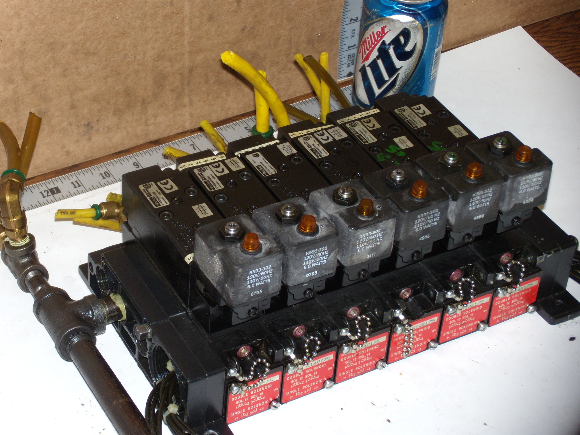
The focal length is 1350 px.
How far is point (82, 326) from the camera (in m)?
0.911
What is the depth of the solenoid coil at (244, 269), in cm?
87.1
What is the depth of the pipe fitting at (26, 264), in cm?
96.0
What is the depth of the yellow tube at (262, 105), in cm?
98.1
